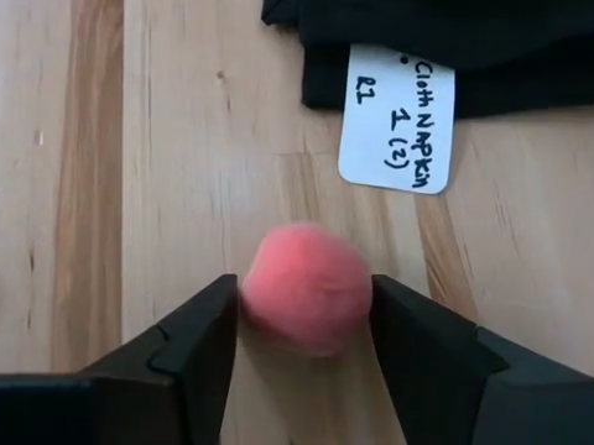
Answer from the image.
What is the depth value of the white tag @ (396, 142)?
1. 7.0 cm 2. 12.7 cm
2
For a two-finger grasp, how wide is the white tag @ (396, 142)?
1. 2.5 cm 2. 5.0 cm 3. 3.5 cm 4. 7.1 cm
3
